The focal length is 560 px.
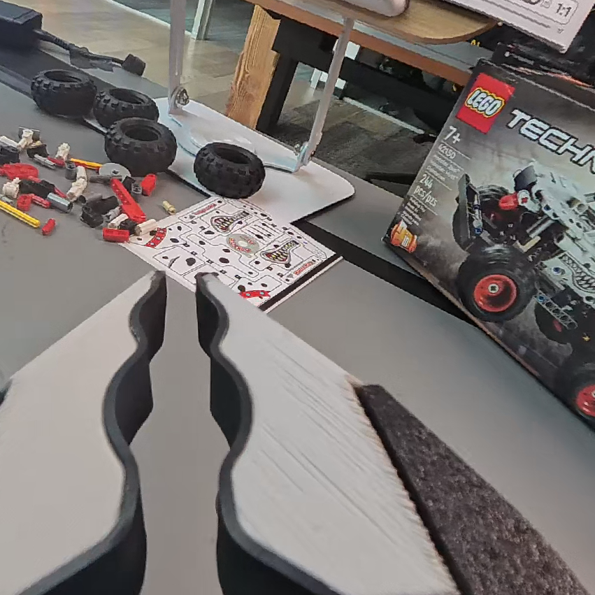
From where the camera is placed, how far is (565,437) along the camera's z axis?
0.346 meters

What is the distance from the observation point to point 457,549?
73mm

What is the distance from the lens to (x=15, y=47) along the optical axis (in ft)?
1.879

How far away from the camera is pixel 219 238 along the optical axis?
1.284ft

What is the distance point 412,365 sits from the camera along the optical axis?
0.350 meters

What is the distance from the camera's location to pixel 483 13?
0.382 metres

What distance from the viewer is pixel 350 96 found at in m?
4.003

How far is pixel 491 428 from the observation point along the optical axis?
0.326 m
